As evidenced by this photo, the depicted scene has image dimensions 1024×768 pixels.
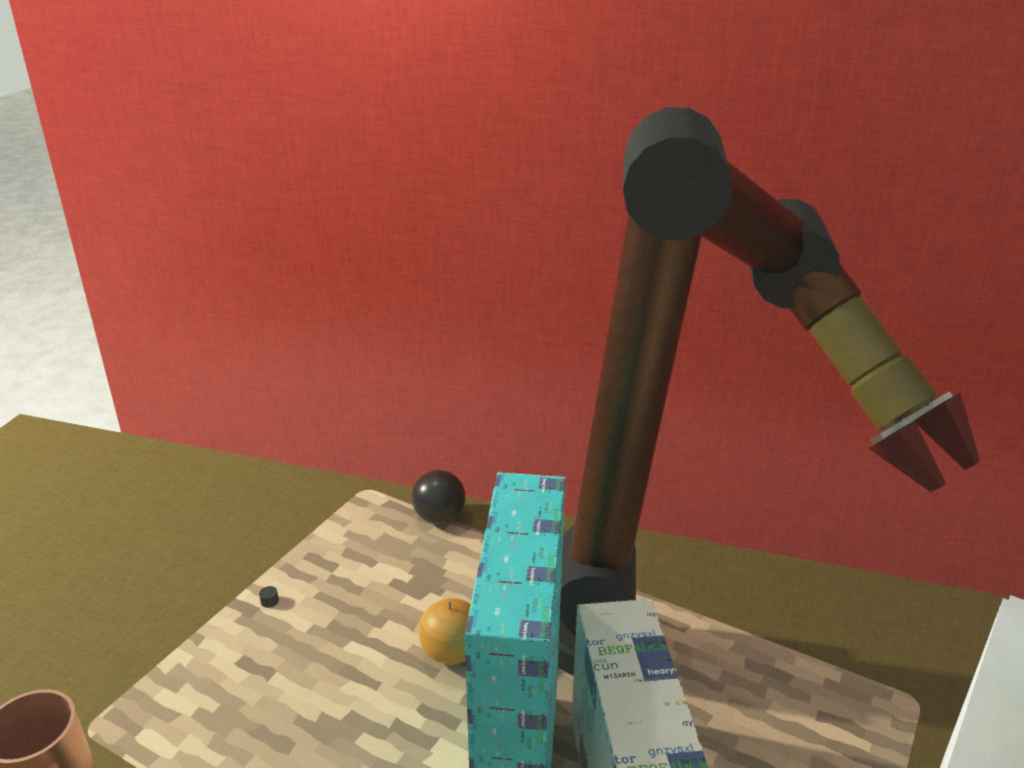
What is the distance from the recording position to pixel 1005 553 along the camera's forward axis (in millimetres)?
1233

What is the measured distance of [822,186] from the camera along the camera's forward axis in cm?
106.4

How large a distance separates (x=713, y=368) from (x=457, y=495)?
15.04 inches

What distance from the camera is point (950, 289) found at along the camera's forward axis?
1081 millimetres

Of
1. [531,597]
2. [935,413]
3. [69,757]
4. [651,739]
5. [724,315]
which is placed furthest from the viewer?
[724,315]

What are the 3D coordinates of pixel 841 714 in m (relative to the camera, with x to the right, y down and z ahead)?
(0.321, 0.322, 0.898)

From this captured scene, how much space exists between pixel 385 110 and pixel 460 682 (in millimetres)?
700

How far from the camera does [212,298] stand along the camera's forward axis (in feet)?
4.59

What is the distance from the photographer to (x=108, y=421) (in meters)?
2.61

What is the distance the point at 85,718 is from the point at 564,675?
0.47 m

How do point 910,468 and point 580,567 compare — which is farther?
point 580,567

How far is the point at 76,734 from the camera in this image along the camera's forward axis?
76.8cm

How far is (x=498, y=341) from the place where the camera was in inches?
50.94

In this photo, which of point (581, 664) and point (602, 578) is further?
point (602, 578)

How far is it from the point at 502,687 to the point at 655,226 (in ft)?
1.15

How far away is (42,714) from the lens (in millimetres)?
800

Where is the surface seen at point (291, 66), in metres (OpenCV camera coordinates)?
(-0.281, -0.405, 1.177)
